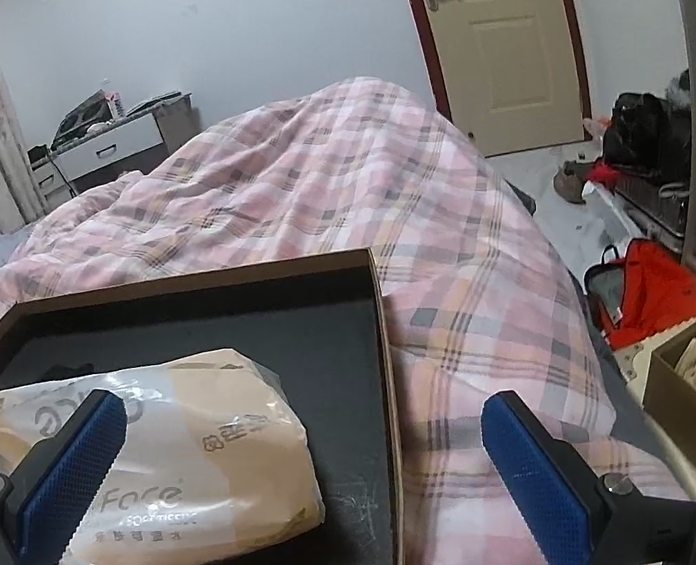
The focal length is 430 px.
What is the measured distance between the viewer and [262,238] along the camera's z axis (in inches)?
17.39

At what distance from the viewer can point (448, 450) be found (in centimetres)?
18.7

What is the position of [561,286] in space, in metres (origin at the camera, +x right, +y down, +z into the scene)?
(0.180, 0.004, 0.326)

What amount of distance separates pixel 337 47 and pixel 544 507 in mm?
2217

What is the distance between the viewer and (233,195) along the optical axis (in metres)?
0.521

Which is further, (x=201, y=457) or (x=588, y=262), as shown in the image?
(x=588, y=262)

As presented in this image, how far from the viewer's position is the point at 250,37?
1870mm

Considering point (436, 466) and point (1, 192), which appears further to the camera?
point (1, 192)

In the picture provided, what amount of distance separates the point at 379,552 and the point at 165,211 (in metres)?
0.463

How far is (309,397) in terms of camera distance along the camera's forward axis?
0.742 ft

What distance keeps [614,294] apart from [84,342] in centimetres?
110.8

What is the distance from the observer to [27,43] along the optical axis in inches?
67.34

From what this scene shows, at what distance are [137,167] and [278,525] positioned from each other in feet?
6.622

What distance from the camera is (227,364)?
0.169 metres

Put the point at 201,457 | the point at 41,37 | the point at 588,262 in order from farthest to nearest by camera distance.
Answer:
1. the point at 41,37
2. the point at 588,262
3. the point at 201,457

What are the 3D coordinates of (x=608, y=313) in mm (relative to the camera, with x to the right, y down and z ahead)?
(661, 80, 929)

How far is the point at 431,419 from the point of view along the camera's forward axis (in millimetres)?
195

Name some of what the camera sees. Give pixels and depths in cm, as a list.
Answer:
- plastic-wrapped tissue pack (192,466): 13.5 cm
